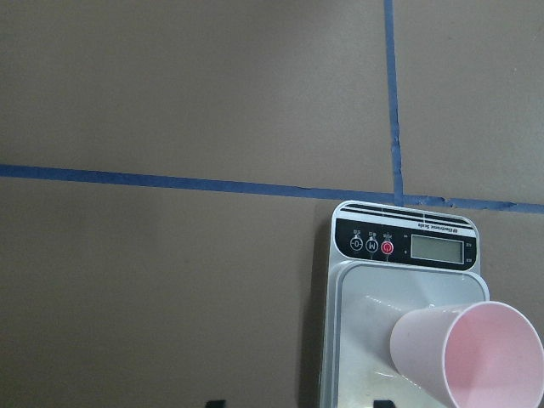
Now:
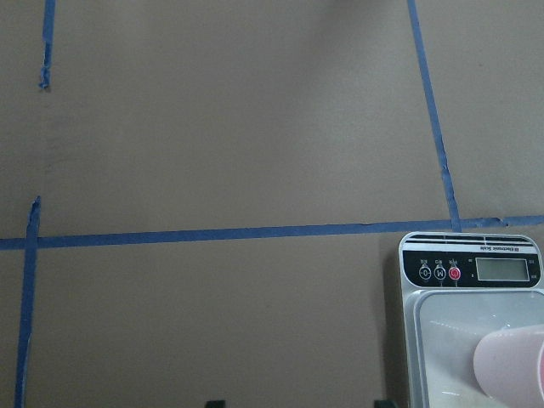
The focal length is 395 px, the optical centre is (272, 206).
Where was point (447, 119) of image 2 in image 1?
[406, 89]
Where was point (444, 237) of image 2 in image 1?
[381, 209]
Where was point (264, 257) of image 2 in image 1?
[189, 210]
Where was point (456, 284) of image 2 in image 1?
[386, 258]
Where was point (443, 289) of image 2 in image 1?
[371, 261]
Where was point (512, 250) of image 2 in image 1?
[451, 231]
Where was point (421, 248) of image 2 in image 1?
[356, 218]
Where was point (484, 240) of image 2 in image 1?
[423, 218]
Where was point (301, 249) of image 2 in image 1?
[230, 206]
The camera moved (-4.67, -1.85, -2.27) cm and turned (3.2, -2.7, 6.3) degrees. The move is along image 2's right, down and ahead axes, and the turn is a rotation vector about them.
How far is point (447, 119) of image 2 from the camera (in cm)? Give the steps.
In image 1: (406, 89)
Lens distortion: small
Without the rotation = (406, 89) rotated by (-3.2, 2.7, -6.3) degrees = (412, 96)
Shift in x = 412 - 447 = -35 px
Pixels from centre = 412 - 272 = 140 px
Depth = (focal length * move right - pixels from centre * move ahead) / shift = (395 * (-4.67) - 140 * (-2.27)) / (-35) = (-1844.65 - (-317.8)) / (-35) = -1526.85 / (-35) = 43.6 cm
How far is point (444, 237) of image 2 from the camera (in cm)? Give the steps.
In image 1: (381, 209)
Lens distortion: small
Without the rotation = (381, 209) rotated by (-3.2, 2.7, -6.3) degrees = (402, 218)
Shift in x = 402 - 444 = -42 px
Pixels from centre = 402 - 272 = 130 px
Depth = (focal length * move right - pixels from centre * move ahead) / shift = (395 * (-4.67) - 130 * (-2.27)) / (-42) = (-1844.65 - (-295.1)) / (-42) = -1549.55 / (-42) = 36.9 cm
